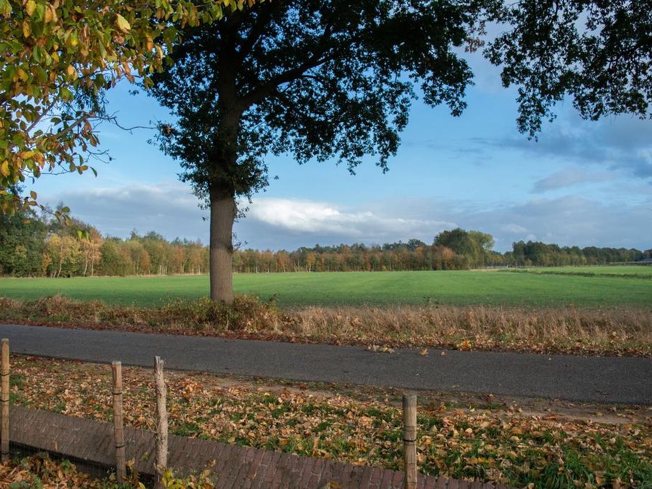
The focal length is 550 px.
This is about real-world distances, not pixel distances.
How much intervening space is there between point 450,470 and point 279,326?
1093cm

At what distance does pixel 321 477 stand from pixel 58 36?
4.09 meters

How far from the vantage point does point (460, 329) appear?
14.0 m

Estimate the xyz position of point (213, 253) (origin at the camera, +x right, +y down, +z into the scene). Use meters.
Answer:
(-3.50, 0.27, 17.07)

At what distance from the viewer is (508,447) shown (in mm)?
5058

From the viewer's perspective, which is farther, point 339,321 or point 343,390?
point 339,321

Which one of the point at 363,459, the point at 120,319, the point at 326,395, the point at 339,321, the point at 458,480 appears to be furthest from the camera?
the point at 120,319

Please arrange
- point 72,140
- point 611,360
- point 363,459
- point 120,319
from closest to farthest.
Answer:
point 363,459 < point 72,140 < point 611,360 < point 120,319

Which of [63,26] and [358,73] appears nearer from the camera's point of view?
[63,26]

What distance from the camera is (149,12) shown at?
560 centimetres

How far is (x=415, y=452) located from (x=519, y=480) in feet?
4.61

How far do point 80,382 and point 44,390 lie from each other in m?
0.67

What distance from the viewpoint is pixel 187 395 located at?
741 centimetres

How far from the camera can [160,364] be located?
4410mm

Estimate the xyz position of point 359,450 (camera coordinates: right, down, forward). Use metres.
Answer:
(0.31, 1.90, 5.08)

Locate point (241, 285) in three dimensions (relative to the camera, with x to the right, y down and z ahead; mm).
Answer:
(-9467, 4611, 60904)

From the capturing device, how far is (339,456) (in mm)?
4925

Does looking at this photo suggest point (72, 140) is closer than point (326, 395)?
Yes

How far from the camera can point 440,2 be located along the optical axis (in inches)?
614

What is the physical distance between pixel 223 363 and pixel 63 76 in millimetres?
6300

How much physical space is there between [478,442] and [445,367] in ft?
14.2

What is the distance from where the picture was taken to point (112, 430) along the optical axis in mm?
5300

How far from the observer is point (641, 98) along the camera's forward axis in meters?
16.8
